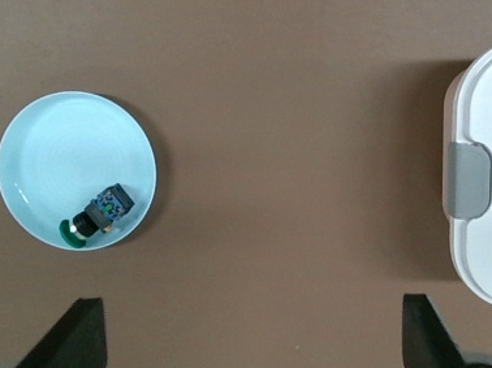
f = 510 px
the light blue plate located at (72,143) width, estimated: 19 centimeters
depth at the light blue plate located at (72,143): 58 centimeters
